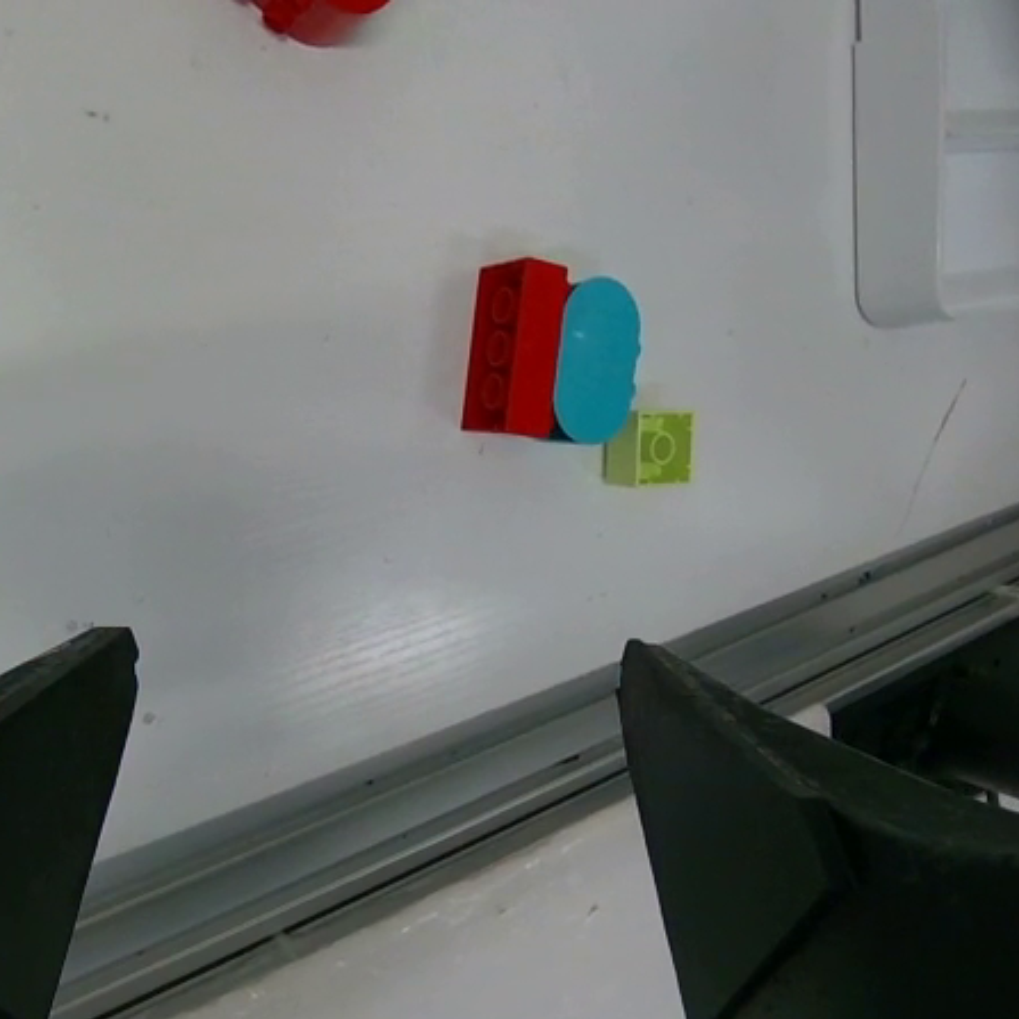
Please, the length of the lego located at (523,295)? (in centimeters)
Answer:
6
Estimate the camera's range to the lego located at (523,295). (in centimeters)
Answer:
32
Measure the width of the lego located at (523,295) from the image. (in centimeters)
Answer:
3
